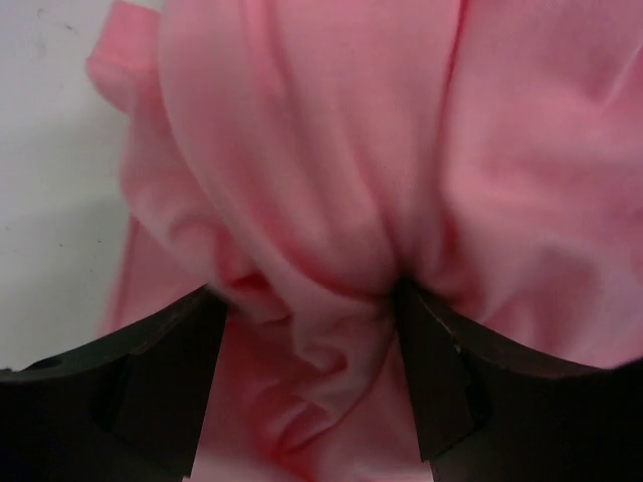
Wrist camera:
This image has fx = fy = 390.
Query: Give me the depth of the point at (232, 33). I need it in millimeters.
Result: 95 mm
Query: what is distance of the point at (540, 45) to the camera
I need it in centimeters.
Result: 10.2 cm
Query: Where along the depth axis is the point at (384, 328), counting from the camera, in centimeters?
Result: 13.4 cm
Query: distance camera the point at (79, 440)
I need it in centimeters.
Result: 6.3 cm
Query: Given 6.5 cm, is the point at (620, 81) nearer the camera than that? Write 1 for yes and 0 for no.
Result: 0
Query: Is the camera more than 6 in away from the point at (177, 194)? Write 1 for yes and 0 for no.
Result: 0
